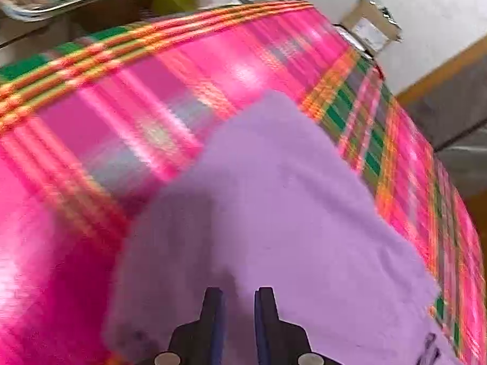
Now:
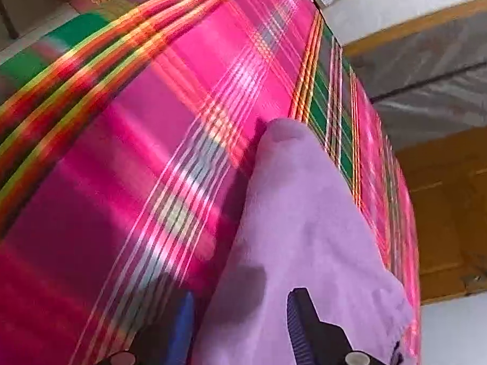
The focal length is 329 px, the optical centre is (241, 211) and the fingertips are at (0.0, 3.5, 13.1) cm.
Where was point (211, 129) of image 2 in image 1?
[203, 97]
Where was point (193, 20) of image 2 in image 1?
[200, 35]
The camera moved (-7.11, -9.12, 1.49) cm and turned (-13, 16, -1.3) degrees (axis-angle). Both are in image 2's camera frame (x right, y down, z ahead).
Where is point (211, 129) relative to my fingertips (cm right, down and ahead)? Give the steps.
Same point in image 1: (203, 97)
Lens distortion: small
With the camera's turn undone = (203, 97) rotated by (13, -16, 1.3) degrees = (97, -12)
Parallax in y = -12 - 129 = -141 px
Pixels from centre = -12 - 211 = -223 px
Depth = (focal length × move down - pixels from centre × move ahead) / parallax = (329 × (-9.12) - (-223) × 1.49) / (-141) = (-3000.48 - (-332.27)) / (-141) = -2668.21 / (-141) = 18.9 cm
Right of the camera = (x - centre x) × depth / focal length = (211 - 241) × 18.9 / 329 = -1.7 cm
Down from the camera = (y - centre y) × depth / focal length = (129 - 211) × 18.9 / 329 = -4.7 cm
Offset = (right, down, depth) - fingertips = (-1.7, -4.7, 18.9) - (0.0, 3.5, 13.1) = (-1.7, -8.2, 5.8) cm
Would closing now pinch that exact spot? no
